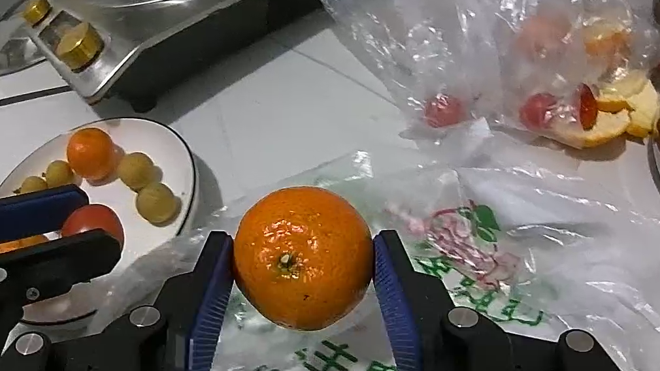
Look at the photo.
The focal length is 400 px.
Question: How far away does the orange at x=302, y=242 sit from the point where this was shot?
Answer: 10.5 centimeters

Question: Is the orange at x=302, y=242 more than 2 centimeters wide, edge to edge? Yes or no?
Answer: yes

Question: what is distance of the white plate at x=153, y=139 to the camera
Answer: 27.9 centimeters

